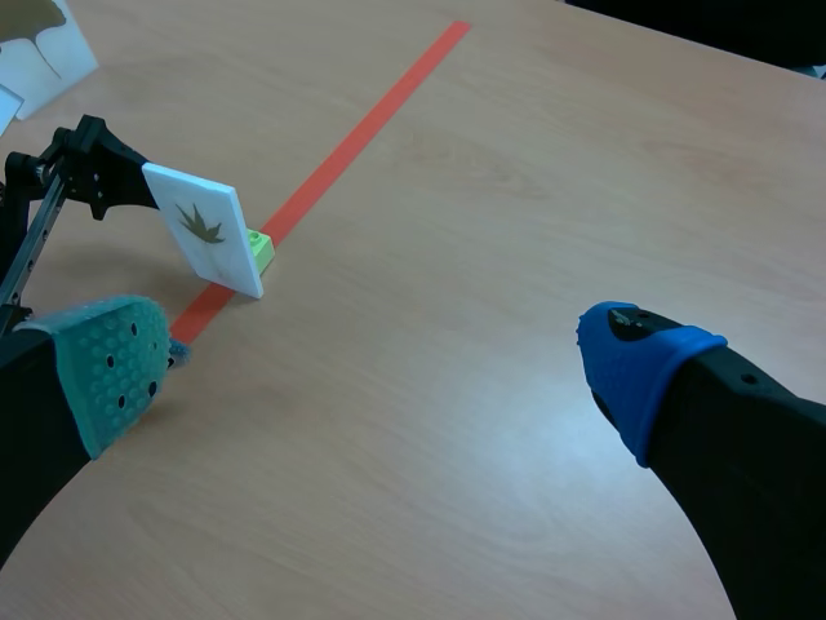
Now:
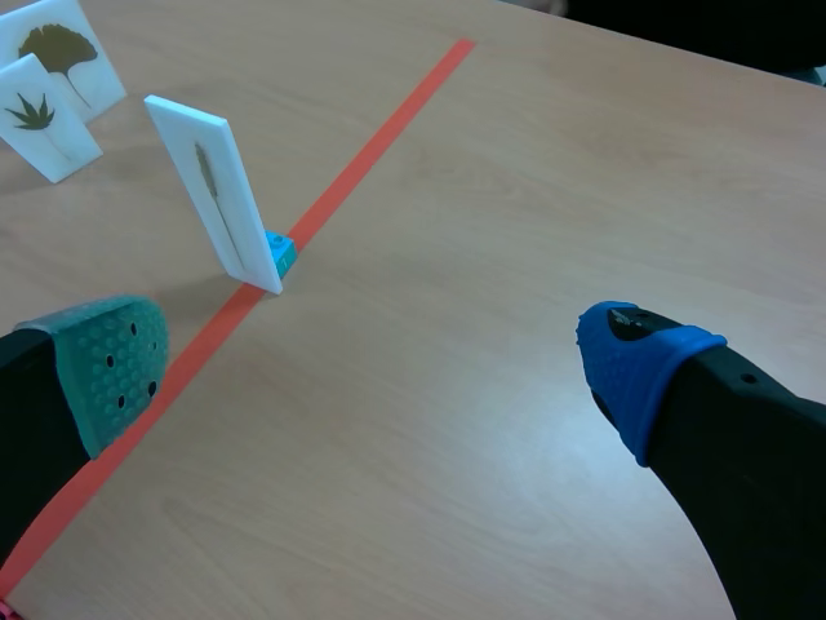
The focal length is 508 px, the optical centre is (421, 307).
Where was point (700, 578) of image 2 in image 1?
[703, 587]
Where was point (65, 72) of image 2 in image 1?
[32, 39]
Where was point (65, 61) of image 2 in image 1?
[33, 27]
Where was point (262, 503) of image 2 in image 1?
[242, 507]
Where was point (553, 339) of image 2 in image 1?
[551, 335]
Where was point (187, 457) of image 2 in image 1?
[160, 458]
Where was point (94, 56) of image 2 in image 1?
[63, 22]
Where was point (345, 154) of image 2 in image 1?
[334, 137]
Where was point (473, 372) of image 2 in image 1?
[467, 369]
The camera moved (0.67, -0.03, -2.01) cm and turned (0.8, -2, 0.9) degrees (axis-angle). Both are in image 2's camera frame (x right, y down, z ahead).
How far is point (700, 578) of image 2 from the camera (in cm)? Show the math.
Match in image 1: (703, 587)
Lens distortion: small
Corrected for the turn = (703, 587) rotated by (-0.8, 2, -0.9) degrees = (734, 597)
Shift in x = 734 − 700 = 34 px
Pixels from centre = 734 − 421 = 313 px
Depth = (focal length × move right − pixels from centre × move ahead) ÷ shift = (508 × 0.67 − 313 × (-2.01)) ÷ 34 = (340.36 − (-629.13)) ÷ 34 = 969.49 ÷ 34 = 28.5 cm
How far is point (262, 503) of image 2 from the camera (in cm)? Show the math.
Match in image 1: (242, 507)
Lens distortion: small
Corrected for the turn = (242, 507) rotated by (-0.8, 2, -0.9) degrees = (264, 516)
Shift in y = 516 − 503 = 13 px
Pixels from centre = 516 − 307 = 209 px
Depth = (focal length × move down − pixels from centre × move ahead) ÷ shift = (508 × (-0.03) − 209 × (-2.01)) ÷ 13 = (-15.24 − (-420.09)) ÷ 13 = 404.85 ÷ 13 = 31.1 cm
